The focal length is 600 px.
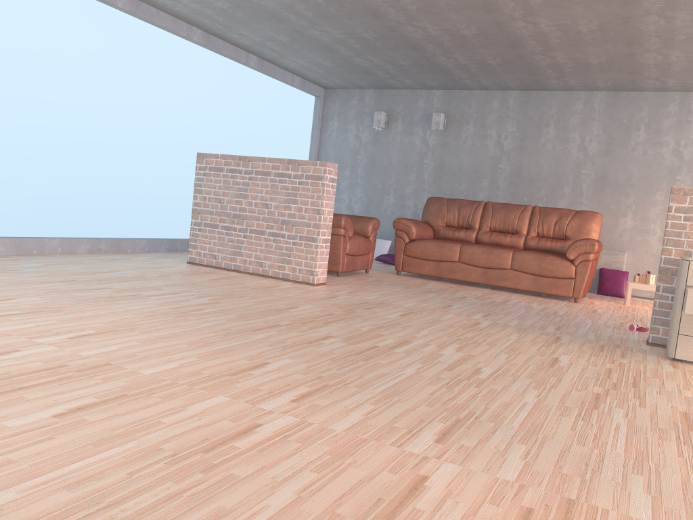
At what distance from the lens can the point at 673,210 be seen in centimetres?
390

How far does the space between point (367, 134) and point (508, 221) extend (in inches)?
112

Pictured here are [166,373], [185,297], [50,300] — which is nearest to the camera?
[166,373]

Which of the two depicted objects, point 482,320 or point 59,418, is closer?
point 59,418

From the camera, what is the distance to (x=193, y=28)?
6.53 m

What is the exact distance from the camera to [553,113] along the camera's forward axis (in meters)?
7.69

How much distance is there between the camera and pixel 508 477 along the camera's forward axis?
5.32 ft

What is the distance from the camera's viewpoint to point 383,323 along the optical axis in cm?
370

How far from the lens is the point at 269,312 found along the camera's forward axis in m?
3.67

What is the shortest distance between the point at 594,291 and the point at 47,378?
6.70 m

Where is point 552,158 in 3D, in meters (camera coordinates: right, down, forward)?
(2.65, -1.31, 7.70)

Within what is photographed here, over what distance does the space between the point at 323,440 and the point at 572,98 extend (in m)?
7.01

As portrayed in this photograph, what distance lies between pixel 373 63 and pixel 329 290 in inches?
139

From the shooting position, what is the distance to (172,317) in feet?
10.6

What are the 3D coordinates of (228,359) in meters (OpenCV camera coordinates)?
(-0.49, 0.41, 2.49)

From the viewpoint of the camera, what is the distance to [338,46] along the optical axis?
6687 millimetres

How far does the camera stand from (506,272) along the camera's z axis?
20.6 ft

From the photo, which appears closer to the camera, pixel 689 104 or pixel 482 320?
pixel 482 320

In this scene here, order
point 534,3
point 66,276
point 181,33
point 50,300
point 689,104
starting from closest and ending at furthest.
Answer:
point 50,300
point 66,276
point 534,3
point 181,33
point 689,104

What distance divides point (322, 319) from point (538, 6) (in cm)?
319

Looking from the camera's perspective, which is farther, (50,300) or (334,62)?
(334,62)

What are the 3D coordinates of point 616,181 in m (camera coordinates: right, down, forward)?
(3.31, -0.96, 7.37)

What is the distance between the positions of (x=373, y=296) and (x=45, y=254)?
2.92m
